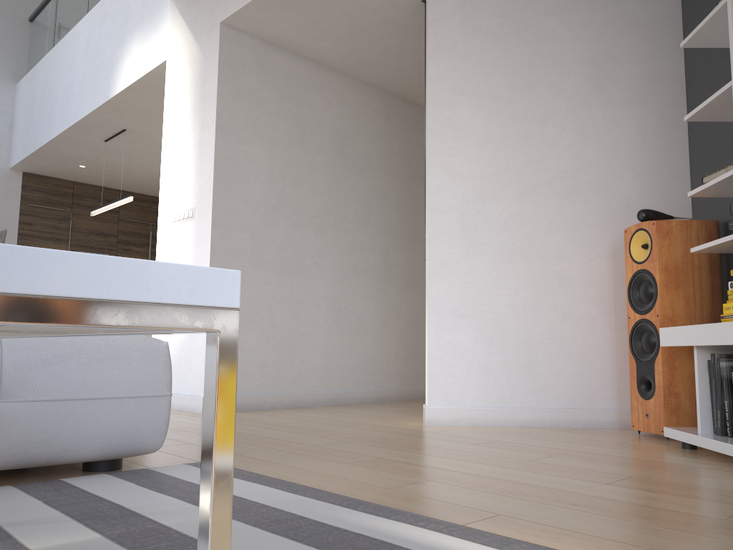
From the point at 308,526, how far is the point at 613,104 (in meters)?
3.04

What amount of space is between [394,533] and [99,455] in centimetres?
104

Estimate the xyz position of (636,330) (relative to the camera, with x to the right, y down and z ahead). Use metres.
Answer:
(1.30, 0.27, 3.07)

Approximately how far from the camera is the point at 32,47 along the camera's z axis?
7.71 m

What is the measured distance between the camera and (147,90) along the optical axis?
17.2 ft

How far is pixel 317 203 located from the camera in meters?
4.59

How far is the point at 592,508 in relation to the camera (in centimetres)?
157

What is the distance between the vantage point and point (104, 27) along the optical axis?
5686mm

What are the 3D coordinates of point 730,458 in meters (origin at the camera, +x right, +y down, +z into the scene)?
(1.36, 0.69, 2.38)

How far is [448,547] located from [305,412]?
2.87 m

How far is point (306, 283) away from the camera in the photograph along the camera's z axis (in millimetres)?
4464

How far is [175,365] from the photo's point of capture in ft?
13.6

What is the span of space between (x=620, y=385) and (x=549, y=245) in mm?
824

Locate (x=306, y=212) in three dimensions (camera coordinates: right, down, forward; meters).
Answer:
(-0.43, -0.45, 4.51)

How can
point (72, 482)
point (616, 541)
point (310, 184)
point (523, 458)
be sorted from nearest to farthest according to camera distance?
point (616, 541), point (72, 482), point (523, 458), point (310, 184)

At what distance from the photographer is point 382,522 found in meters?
1.37

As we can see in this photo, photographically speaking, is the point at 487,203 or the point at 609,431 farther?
the point at 487,203

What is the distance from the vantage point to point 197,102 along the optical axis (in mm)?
4255

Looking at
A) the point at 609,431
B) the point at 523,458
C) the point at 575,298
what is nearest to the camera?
the point at 523,458

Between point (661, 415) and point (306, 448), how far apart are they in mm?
1611

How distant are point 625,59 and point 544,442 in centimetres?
220

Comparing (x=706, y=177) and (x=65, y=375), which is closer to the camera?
(x=65, y=375)
